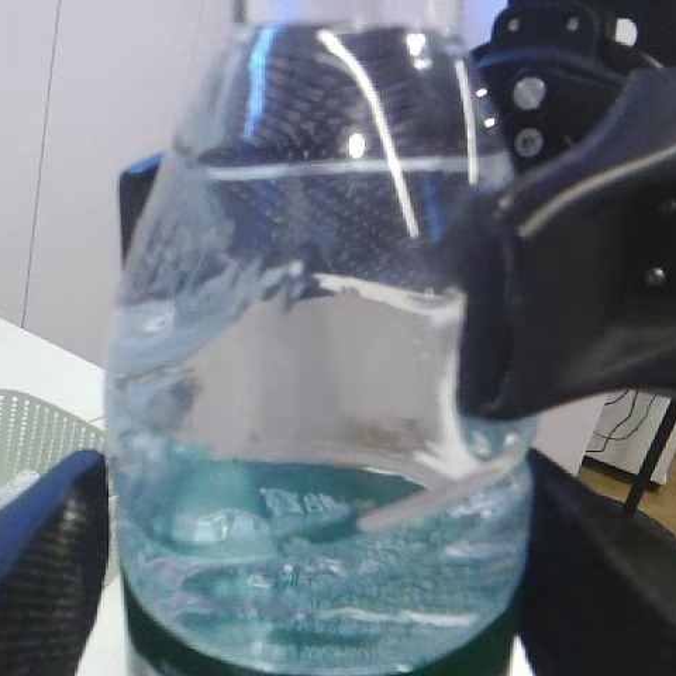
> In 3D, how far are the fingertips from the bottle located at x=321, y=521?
It's 1.3in.
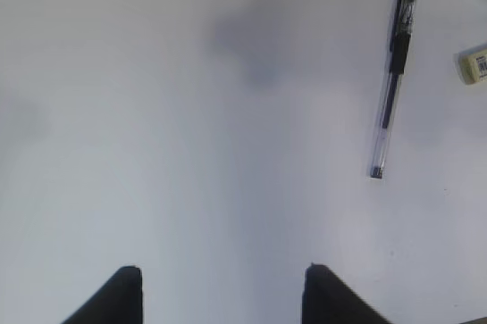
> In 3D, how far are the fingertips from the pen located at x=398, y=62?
It's 11.5in.
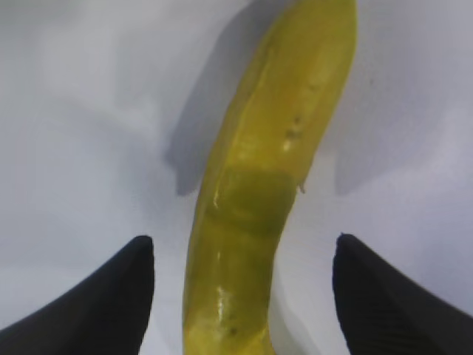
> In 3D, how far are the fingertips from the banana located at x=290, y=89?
It's 2.3in.
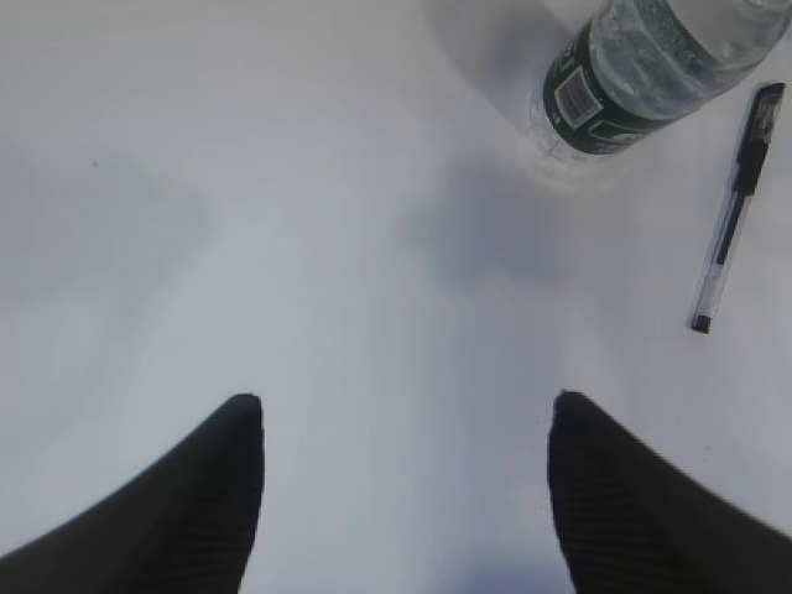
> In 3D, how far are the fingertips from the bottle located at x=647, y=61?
It's 7.0in.
